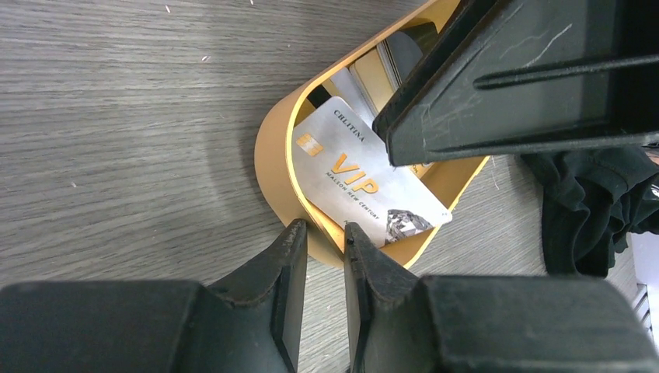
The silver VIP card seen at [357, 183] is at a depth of 0.165 m.
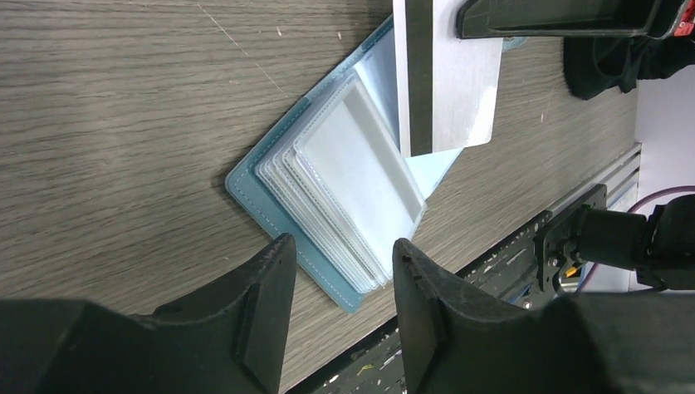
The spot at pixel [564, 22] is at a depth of 0.159 m.
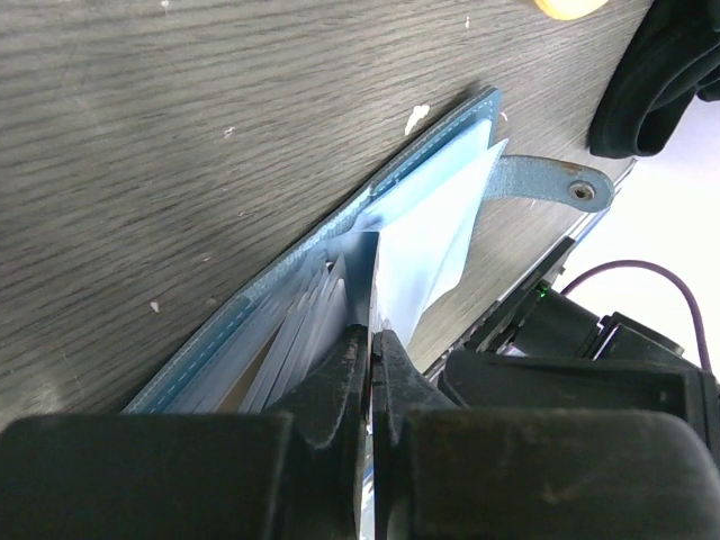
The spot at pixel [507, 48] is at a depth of 0.153 m.
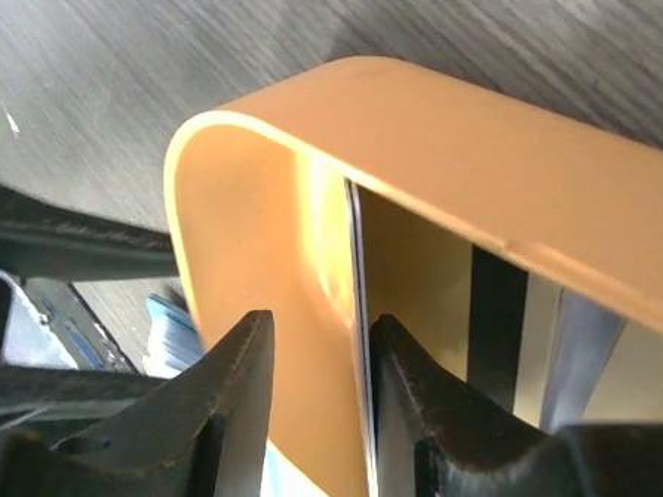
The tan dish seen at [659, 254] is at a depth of 0.075 m.
